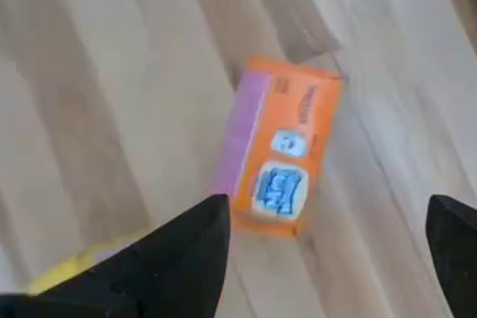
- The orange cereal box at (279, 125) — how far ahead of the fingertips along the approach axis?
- That'd be 68 mm.
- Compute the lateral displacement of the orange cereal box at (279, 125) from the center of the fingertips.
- Estimate: 14 mm left.
